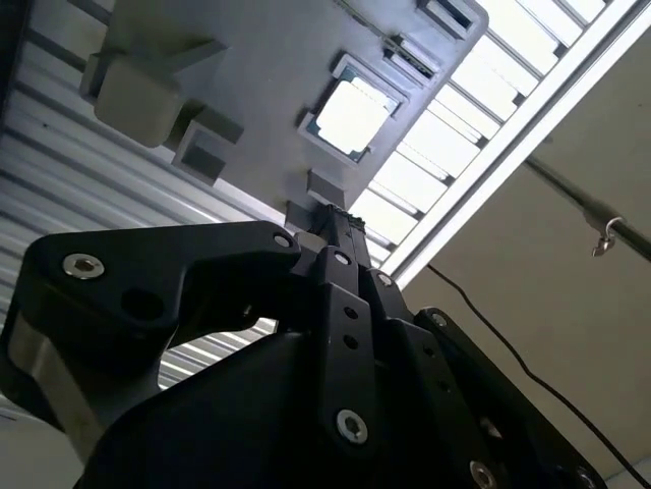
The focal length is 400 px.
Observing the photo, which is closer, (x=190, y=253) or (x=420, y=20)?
(x=190, y=253)

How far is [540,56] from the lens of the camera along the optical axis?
0.955ft

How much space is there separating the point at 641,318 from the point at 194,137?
5.991 ft

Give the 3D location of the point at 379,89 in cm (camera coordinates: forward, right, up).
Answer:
(28.6, 3.9, 11.0)

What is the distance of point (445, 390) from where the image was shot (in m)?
0.08

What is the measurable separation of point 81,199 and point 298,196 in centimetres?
18.7

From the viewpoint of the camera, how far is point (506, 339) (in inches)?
61.71

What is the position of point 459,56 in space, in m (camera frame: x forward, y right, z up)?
(0.282, 0.095, 0.132)

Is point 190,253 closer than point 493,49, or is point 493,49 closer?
point 190,253

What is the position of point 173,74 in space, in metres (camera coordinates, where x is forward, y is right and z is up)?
(0.176, -0.067, 0.074)

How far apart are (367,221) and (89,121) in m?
0.24

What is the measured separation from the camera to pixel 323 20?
0.27m

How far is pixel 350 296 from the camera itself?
0.327 ft

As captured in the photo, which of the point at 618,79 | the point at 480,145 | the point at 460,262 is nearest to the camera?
the point at 480,145

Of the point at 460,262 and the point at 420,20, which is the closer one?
the point at 420,20

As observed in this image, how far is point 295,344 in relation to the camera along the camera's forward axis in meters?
0.09

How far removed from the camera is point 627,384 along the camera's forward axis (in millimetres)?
1733

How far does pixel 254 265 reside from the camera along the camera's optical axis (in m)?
0.10

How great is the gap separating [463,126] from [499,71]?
0.150ft

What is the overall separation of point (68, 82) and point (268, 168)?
0.16 m

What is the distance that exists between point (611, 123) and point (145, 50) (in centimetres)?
129.9

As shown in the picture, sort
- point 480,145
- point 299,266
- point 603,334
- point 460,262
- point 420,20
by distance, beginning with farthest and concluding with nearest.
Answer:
1. point 603,334
2. point 460,262
3. point 480,145
4. point 420,20
5. point 299,266

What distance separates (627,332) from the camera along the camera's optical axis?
1.56 meters
